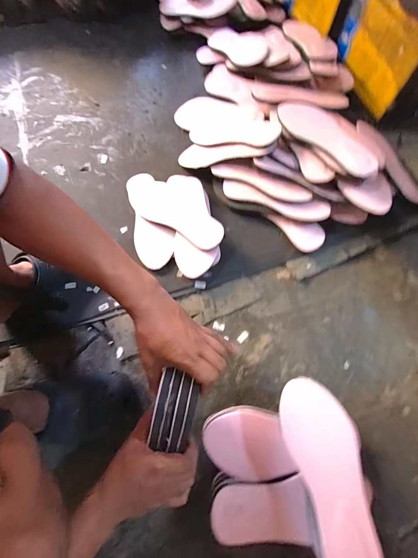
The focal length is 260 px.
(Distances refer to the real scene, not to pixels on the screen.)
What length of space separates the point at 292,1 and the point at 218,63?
1.092ft

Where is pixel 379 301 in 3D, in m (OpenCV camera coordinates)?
(0.378, 0.045, 0.579)

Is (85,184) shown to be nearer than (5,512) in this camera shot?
No

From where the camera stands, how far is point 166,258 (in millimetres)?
567

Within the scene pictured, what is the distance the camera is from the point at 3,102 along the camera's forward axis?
2.410 ft

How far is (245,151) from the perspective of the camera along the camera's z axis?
563 millimetres

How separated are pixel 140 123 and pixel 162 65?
0.771ft

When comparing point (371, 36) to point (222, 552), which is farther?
point (371, 36)

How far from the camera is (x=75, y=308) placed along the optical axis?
1.839 ft

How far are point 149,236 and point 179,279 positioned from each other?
122 millimetres

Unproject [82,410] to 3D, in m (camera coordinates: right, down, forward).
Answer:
(-0.231, 0.235, 0.482)

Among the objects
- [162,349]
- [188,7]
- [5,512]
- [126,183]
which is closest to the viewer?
[5,512]

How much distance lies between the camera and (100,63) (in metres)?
0.809

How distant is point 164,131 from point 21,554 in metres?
0.793

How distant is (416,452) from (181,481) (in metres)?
0.450

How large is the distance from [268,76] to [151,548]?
1023 mm

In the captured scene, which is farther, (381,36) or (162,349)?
(381,36)

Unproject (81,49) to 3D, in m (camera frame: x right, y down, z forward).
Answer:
(-0.435, -0.786, 0.802)

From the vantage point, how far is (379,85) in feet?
2.021

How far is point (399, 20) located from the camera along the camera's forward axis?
51.7cm

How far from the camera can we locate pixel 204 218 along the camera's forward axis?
57.8 centimetres

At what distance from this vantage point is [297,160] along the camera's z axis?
1.819ft

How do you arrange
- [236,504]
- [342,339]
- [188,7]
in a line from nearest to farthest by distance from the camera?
[236,504] → [342,339] → [188,7]
